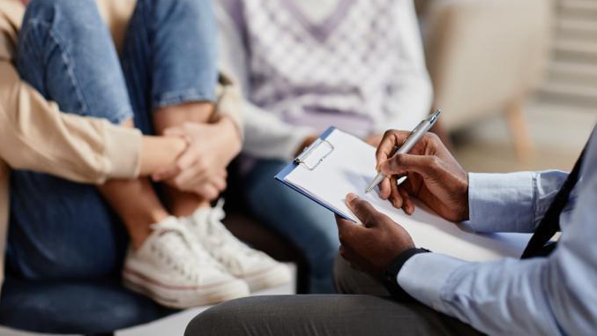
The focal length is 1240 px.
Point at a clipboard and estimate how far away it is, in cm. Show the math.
Location: (356, 171)
Edges: (296, 157), (517, 257)
Size in the image = √((517 − 296)² + (257 − 157)²) = 243 px
Real size ≈ 30.6 cm
Depth = focal length × real size / size in the image = 1240 × 30.6 / 243 = 156.1 cm
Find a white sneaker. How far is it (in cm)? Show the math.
Location: (178, 270)
Edges: (129, 250), (245, 295)
Size in the image = √((245 − 129)² + (295 − 250)²) = 124 px
Real size ≈ 18.5 cm
Depth = focal length × real size / size in the image = 1240 × 18.5 / 124 = 185.0 cm
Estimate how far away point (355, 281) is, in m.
1.734
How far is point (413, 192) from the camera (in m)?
1.616
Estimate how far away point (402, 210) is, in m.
1.571
